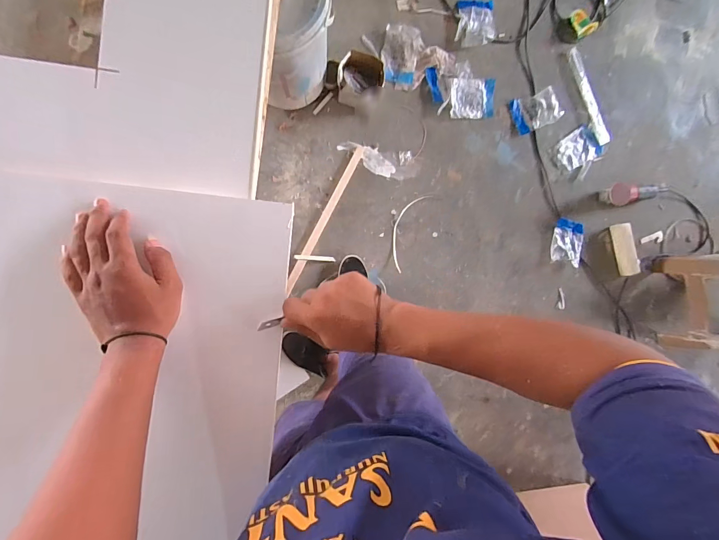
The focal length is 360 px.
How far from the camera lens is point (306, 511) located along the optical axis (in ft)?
1.04

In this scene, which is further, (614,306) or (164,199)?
(614,306)

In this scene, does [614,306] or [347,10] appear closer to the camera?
[347,10]

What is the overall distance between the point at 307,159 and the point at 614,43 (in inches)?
53.04

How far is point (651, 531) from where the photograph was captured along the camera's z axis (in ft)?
0.61

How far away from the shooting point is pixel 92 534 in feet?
0.83

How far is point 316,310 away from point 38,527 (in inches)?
9.80

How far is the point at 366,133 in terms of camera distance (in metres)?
1.31

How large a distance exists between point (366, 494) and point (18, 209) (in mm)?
451

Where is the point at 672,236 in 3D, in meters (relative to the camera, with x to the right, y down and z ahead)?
(1.259, -0.135, 1.452)

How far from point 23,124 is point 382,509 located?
530 mm

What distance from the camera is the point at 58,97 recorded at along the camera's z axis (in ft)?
1.30

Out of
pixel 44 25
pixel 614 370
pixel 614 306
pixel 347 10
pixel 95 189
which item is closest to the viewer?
pixel 614 370

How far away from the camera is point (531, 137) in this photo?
1.39 meters

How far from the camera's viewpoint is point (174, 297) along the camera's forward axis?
38.2 cm

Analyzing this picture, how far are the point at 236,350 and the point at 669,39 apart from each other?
6.980 ft

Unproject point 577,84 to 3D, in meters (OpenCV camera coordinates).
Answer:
(0.863, -0.731, 1.428)

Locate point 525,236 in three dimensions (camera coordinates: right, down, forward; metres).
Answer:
(0.634, -0.129, 1.382)

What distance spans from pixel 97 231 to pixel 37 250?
8.3 cm

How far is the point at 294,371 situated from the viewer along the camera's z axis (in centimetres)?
123.5

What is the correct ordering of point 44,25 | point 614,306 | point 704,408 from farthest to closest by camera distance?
point 614,306
point 44,25
point 704,408

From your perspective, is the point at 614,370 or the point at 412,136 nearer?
the point at 614,370

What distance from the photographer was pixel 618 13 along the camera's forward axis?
4.852ft
